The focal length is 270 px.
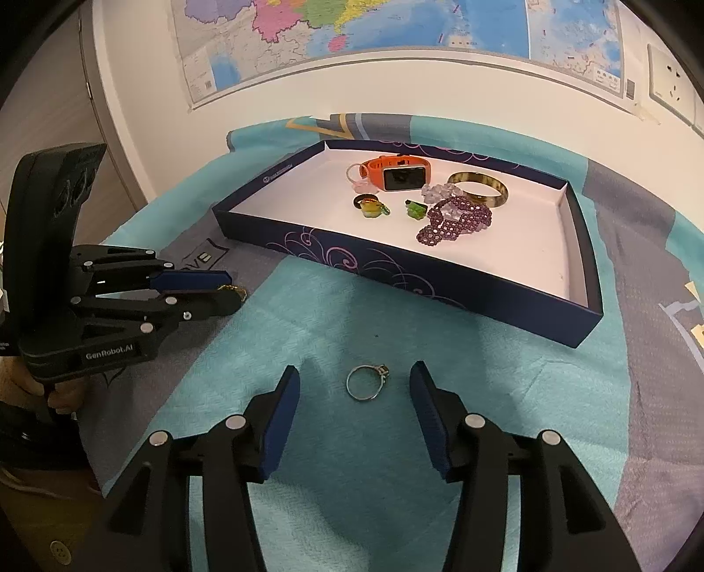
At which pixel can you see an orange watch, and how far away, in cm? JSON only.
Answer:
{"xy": [398, 174], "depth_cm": 22.8}

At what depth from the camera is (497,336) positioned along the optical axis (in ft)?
0.430

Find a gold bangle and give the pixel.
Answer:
(479,187)

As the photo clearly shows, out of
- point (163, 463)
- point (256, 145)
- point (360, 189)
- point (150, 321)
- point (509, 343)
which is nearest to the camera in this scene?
point (163, 463)

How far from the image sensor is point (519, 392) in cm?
10.9

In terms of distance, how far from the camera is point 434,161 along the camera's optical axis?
25.7 cm

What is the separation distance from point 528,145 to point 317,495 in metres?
0.405

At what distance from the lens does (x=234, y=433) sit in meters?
0.068

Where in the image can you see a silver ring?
(367, 383)

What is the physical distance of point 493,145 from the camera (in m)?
0.273

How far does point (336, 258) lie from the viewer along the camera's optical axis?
0.172 meters

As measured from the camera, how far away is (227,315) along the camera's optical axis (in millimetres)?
167

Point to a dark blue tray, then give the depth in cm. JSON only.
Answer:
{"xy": [440, 281], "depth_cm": 14.0}

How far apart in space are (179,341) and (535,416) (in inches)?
8.60

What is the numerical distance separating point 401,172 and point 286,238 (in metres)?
0.127

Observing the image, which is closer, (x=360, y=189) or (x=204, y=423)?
(x=204, y=423)

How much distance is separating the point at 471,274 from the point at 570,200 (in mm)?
173

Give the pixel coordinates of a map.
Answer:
(352, 26)

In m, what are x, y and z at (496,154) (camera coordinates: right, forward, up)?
(0.188, 0.279, 0.198)

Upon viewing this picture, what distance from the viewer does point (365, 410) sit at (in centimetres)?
11.8

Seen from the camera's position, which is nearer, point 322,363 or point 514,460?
point 514,460

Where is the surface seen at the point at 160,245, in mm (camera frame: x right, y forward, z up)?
(-229, 255, 69)
